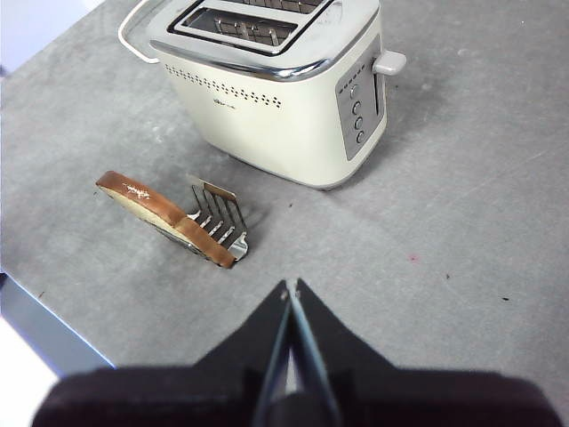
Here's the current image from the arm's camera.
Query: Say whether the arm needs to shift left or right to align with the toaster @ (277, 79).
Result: left
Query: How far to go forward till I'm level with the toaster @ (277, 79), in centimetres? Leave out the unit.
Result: 27.0
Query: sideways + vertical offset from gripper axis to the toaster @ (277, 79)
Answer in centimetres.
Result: 1.3 left, 5.3 up
